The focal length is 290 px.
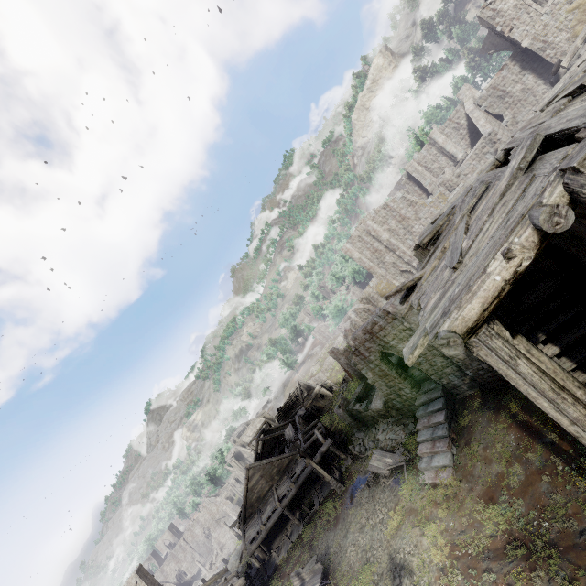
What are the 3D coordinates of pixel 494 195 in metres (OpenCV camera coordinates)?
(3.17, -1.53, 4.61)

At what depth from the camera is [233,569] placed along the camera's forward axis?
31.5 metres

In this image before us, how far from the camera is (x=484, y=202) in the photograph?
536cm

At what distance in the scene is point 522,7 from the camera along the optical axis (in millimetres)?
23953

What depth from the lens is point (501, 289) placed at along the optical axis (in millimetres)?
3740

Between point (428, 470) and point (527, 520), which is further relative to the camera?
point (428, 470)

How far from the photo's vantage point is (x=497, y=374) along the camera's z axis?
15711mm

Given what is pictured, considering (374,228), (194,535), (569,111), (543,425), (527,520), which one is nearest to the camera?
(569,111)

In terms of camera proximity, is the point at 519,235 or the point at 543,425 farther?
the point at 543,425

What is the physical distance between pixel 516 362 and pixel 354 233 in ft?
121

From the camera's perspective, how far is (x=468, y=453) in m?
15.6

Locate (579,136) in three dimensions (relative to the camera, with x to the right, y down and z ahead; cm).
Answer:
(330, -180, 338)

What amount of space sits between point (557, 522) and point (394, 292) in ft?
36.3

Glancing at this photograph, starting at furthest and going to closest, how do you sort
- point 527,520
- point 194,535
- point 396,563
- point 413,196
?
point 194,535 > point 413,196 > point 396,563 > point 527,520

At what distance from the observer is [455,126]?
34.6 metres

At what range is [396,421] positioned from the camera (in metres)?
22.9

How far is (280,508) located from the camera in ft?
83.9

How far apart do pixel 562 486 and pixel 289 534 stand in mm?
23011

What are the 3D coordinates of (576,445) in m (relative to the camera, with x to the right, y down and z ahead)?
(11.00, 5.92, 11.38)

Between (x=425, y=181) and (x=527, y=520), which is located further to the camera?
(x=425, y=181)

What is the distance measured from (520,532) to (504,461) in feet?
9.40

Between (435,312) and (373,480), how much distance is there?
67.6 ft

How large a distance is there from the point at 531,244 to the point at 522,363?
5.22ft
